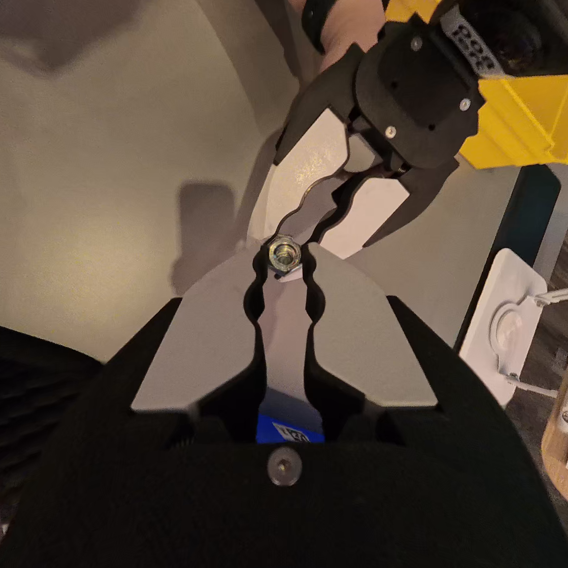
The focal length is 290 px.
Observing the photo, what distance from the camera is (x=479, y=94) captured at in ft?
0.478

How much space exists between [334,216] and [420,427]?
132mm

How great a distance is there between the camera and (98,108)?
221 millimetres

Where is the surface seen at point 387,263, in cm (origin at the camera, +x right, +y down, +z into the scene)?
(12.9, -2.9, 35.9)

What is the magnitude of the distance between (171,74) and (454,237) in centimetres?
39.0

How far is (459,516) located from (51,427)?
0.909ft

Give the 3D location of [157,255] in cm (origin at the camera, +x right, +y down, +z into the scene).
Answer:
(-11.0, -2.7, 25.5)

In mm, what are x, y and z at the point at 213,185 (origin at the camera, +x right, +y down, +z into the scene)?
(-65, -93, 264)

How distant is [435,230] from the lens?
0.384 metres

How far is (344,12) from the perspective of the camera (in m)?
0.176

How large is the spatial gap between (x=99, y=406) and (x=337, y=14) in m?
0.245

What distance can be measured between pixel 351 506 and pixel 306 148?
0.150 m

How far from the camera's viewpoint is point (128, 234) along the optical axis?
9.60 inches

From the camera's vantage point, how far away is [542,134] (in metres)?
0.286

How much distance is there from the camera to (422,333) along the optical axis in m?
0.083

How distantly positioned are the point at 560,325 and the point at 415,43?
2.630 meters

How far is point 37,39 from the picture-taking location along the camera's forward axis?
0.200 m

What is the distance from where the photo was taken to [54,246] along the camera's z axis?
0.739 ft
